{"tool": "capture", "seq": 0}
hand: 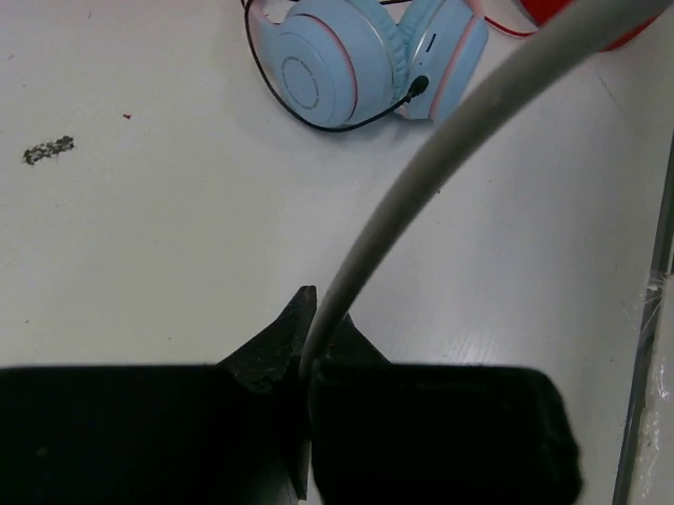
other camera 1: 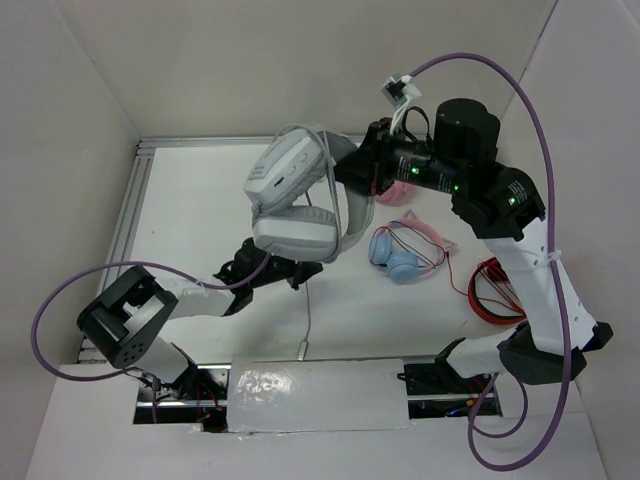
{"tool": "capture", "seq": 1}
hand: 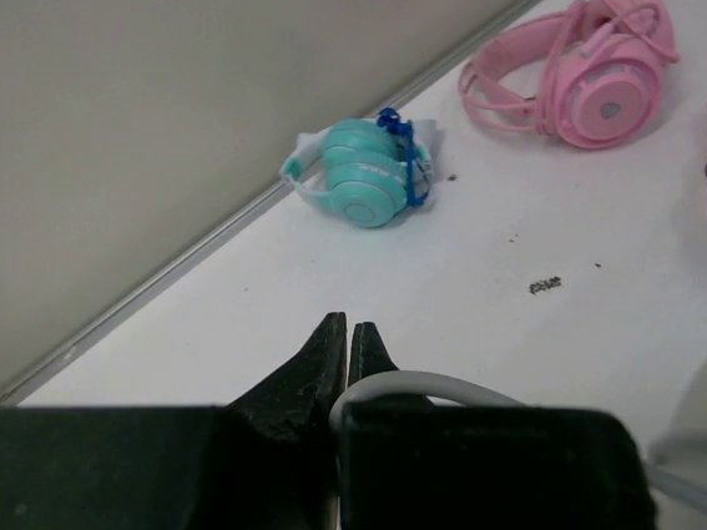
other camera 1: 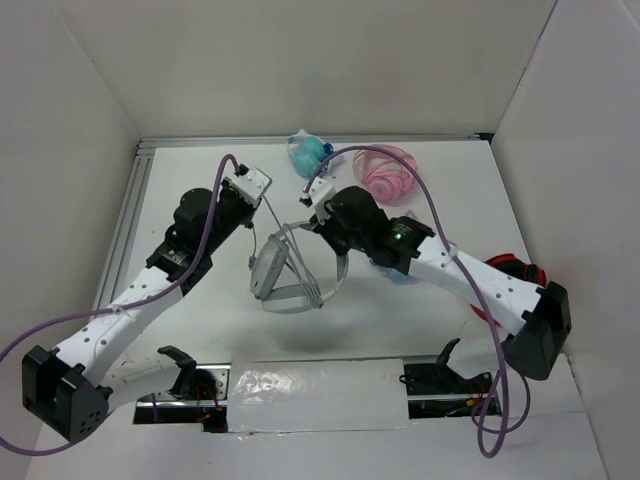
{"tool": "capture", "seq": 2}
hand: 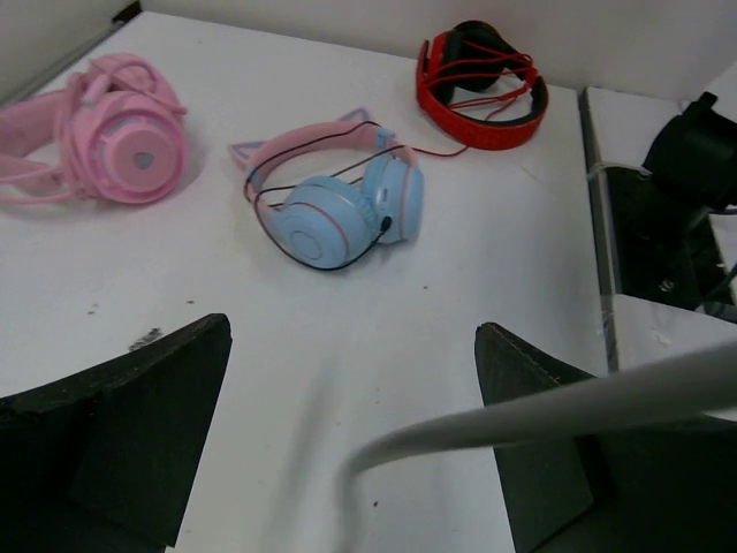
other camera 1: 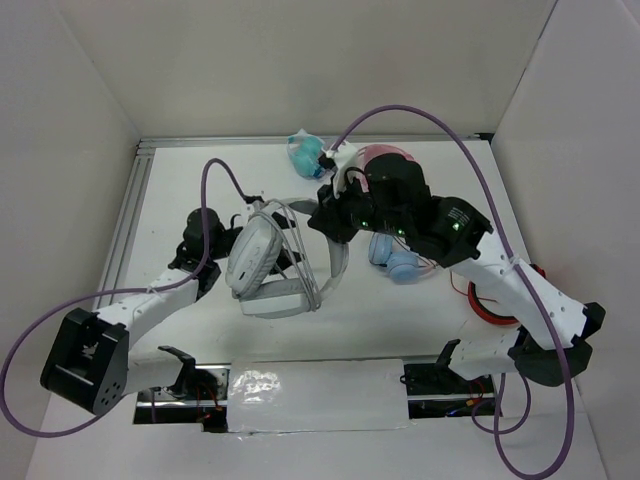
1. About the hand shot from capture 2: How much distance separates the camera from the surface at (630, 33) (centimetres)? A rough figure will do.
61 cm
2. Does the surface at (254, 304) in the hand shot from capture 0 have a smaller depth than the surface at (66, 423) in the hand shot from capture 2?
no
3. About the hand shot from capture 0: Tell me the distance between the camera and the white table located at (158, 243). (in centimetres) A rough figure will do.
24 cm
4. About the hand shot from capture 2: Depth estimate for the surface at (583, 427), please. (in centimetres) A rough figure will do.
8 cm
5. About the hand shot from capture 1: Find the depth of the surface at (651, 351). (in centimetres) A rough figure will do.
38 cm
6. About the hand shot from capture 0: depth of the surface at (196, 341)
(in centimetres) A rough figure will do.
22 cm
